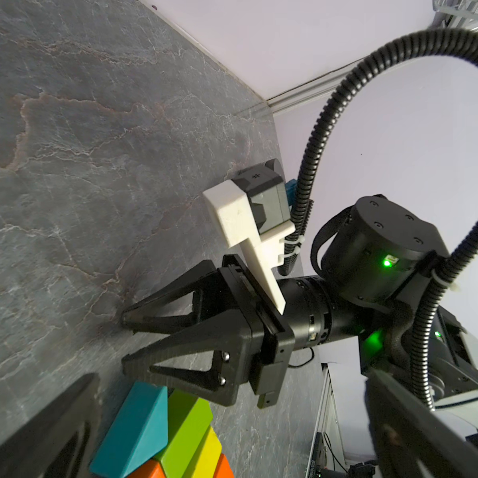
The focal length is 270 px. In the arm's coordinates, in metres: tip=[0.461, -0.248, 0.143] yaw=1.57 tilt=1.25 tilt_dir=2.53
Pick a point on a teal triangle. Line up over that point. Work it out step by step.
Teal triangle: at (134, 425)
Going straight down, the gripper lands at: (38, 379)
Gap right in the image: about 0.056 m
Gap up in the image: about -0.026 m
Image right, in the arm's axes = (cos(yaw), sin(yaw)) = (cos(1.57), sin(1.57)) = (0.001, 1.000)
Image up, in the arm's axes = (-sin(yaw), cos(yaw)) = (-1.000, 0.001)
Move = gap right * image right + gap up * image up = 0.056 * (0.001, 1.000) + (-0.026) * (-1.000, 0.001) = (0.026, 0.056) m
Goal = tip + move = (0.461, -0.248) + (0.026, 0.056) = (0.487, -0.192) m
Length of the move = sqrt(0.026^2 + 0.056^2) = 0.062 m
Lined up before the move (within 0.02 m)? 0.062 >= 0.02, so no
